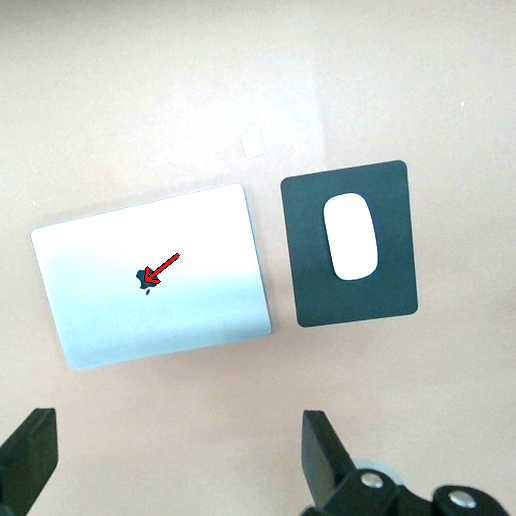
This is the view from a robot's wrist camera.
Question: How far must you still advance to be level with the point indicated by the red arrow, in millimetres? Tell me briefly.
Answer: Still 413 mm.

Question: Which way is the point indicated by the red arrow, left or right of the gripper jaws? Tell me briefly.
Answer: Easy: left.

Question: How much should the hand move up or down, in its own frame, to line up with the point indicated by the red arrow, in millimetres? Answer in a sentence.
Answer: It's 2 mm up.

